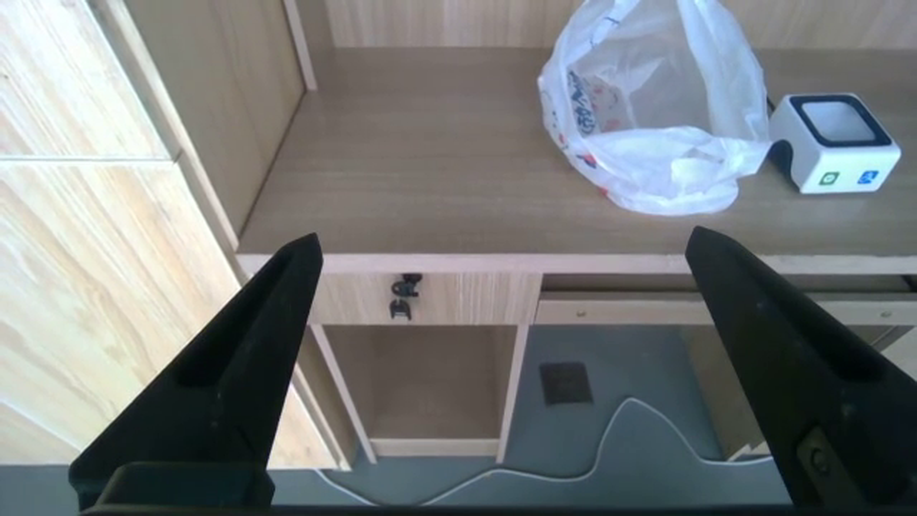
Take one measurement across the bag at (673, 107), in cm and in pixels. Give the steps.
Actual size ≈ 23.4 cm
Endpoints: (543, 107), (765, 107)
Size in the image = 765 − 543 = 222 px
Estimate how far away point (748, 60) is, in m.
0.51
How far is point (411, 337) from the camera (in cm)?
107.3
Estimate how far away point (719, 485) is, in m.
0.99
